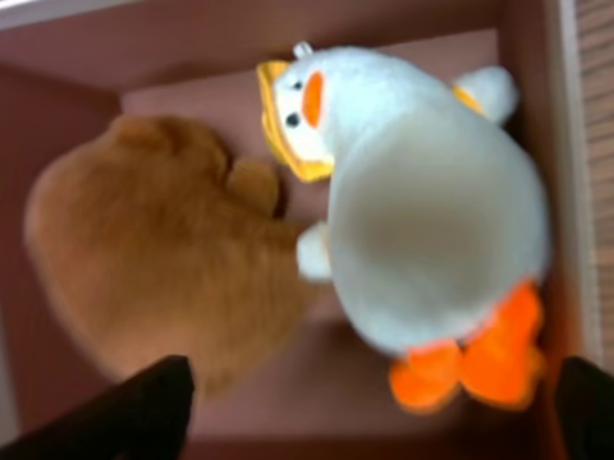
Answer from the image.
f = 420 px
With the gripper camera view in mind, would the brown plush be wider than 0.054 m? Yes
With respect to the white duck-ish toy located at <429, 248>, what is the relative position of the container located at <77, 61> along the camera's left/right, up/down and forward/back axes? Left: 0.127 m / up: 0.069 m / forward: 0.032 m
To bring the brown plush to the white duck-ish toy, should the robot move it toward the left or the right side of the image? Right
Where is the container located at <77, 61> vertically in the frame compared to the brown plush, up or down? Up
